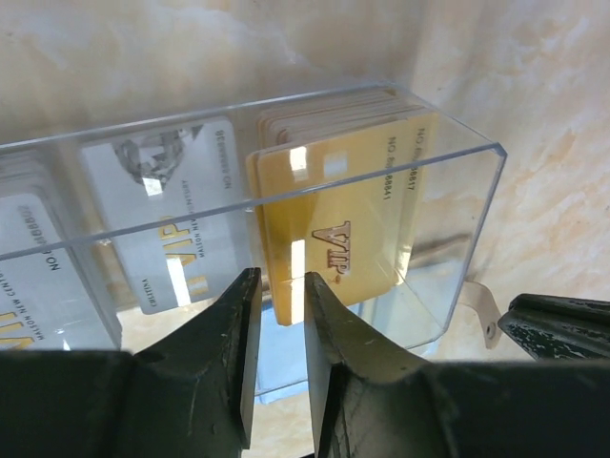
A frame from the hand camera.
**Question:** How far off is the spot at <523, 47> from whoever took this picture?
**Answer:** 0.183 m

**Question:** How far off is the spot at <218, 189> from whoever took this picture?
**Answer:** 0.161 m

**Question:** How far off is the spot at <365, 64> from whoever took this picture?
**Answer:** 0.161 m

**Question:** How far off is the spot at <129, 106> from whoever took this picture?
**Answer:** 0.137 m

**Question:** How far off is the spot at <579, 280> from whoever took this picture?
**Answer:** 0.340 m

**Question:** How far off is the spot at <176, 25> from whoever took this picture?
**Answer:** 0.128 m

